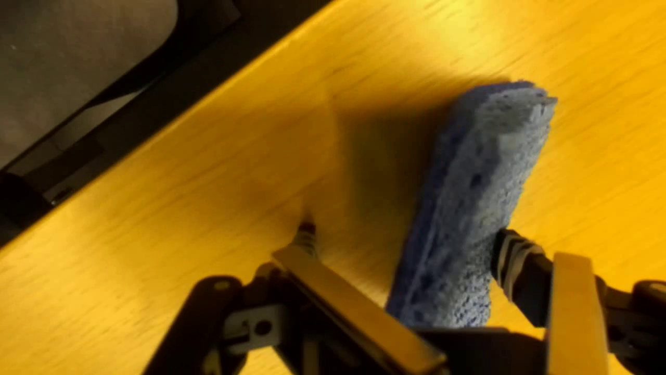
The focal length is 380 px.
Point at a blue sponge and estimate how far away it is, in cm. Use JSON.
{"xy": [491, 138], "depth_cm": 13.6}
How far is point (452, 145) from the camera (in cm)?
14.5
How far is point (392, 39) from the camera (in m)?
0.14
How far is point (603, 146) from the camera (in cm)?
17.4
